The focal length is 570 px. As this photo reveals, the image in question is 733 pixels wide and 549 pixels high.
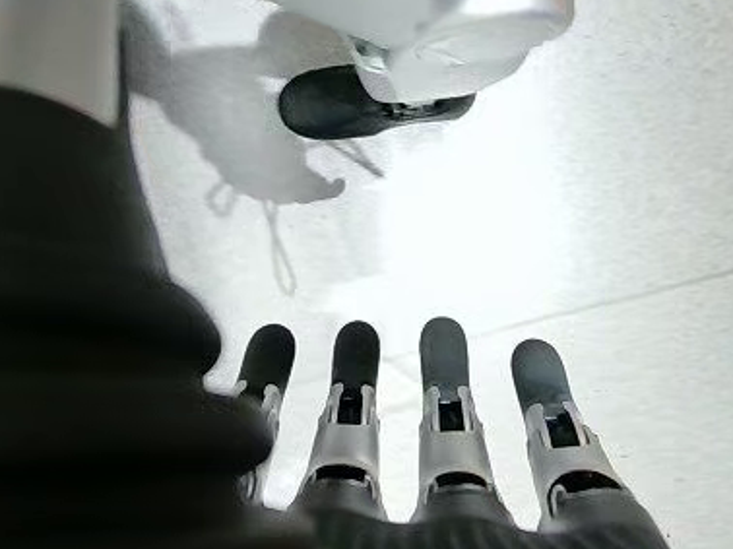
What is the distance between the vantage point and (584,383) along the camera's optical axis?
0.497 meters

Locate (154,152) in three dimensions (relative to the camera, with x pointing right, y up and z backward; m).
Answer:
(-0.179, 0.104, -0.487)

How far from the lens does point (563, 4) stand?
22.6cm

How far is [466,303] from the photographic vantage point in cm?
49.2

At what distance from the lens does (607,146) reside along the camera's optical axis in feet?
1.531

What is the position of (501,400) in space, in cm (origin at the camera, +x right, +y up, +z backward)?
(11.8, -11.0, -50.3)

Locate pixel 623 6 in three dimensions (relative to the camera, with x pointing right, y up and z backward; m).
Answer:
(0.202, 0.211, -0.449)

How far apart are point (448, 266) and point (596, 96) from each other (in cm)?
18.1

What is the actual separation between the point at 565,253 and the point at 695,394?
0.167m

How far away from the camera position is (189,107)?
480 mm

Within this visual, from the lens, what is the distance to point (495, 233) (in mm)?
483

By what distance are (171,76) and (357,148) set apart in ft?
0.544

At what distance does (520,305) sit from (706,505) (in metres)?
0.244

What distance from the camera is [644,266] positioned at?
480mm

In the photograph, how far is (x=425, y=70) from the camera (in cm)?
27.2

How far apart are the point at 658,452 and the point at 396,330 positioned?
0.826 feet

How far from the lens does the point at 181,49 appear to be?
1.554ft

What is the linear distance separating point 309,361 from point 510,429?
186mm
